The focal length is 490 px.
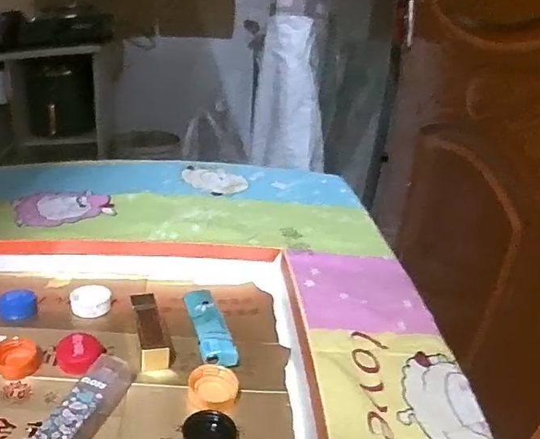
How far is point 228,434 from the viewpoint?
248 millimetres

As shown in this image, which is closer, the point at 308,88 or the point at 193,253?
the point at 193,253

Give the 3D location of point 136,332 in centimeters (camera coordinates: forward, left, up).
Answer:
(32.8, 9.2, -7.8)

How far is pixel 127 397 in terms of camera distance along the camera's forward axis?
0.891ft

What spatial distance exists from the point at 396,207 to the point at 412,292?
804 mm

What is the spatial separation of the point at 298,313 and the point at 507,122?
22.82 inches

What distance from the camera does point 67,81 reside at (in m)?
1.706

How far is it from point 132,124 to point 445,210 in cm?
161.7

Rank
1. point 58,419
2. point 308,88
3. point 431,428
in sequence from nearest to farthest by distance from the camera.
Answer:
point 58,419
point 431,428
point 308,88

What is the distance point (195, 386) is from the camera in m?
0.280

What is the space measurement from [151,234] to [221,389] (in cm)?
23.3

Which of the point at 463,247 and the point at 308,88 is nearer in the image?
the point at 463,247

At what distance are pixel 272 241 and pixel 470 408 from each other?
0.254 meters

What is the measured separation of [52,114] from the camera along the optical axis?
68.28 inches

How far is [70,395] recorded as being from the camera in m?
0.241

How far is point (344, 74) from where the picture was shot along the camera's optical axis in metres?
1.782

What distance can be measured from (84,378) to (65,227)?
0.261 meters

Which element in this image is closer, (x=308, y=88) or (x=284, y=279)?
(x=284, y=279)

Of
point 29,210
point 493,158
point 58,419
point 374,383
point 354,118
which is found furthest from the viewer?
point 354,118

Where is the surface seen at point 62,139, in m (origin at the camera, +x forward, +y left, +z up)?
(1.752, 0.753, 0.328)

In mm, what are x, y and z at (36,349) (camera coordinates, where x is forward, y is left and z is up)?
(280, 147, -80)

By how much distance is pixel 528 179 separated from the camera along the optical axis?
66.0 cm

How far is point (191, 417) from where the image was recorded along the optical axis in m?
0.254
